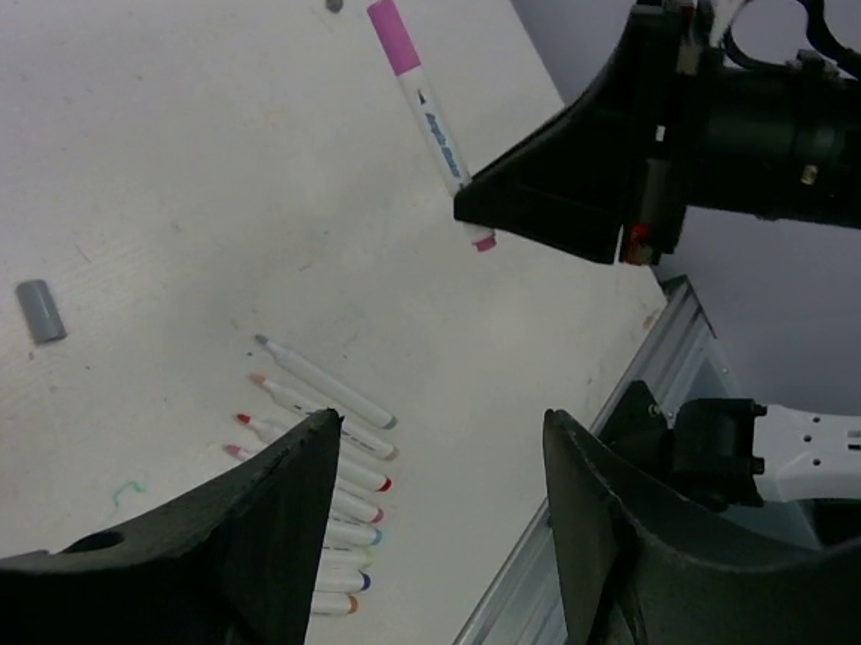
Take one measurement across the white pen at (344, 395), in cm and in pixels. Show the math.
Physical span ≈ 11.2 cm
Edges: (255, 336), (392, 427)
Span in pixels = √((392 - 255)² + (427 - 336)²) = 164 px
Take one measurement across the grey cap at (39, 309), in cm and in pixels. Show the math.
Physical span ≈ 3.1 cm
Edges: (29, 281), (51, 341)
Span in pixels = √((51 - 29)² + (341 - 281)²) = 64 px
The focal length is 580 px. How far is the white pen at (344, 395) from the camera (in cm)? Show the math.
Depth = focal length × physical span / span in pixels = 580 × 11.2 / 164 = 39.6 cm
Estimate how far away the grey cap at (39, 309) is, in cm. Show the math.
Depth = focal length × physical span / span in pixels = 580 × 3.1 / 64 = 28.1 cm
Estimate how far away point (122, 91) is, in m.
0.334
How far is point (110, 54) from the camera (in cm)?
33.4
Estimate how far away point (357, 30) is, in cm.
46.7
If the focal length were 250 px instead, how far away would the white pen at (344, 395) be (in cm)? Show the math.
Depth = focal length × physical span / span in pixels = 250 × 11.2 / 164 = 17.1 cm
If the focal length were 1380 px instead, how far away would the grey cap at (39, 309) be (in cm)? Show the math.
Depth = focal length × physical span / span in pixels = 1380 × 3.1 / 64 = 66.8 cm
